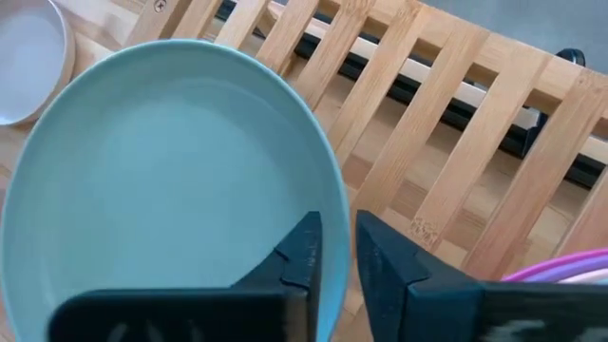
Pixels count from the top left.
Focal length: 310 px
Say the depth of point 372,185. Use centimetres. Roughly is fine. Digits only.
14
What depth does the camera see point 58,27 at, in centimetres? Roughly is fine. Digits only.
43
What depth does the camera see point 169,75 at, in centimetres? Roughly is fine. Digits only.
14
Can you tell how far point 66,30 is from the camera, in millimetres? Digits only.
411
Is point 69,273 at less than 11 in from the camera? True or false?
true
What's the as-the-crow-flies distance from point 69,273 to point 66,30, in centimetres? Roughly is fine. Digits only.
41
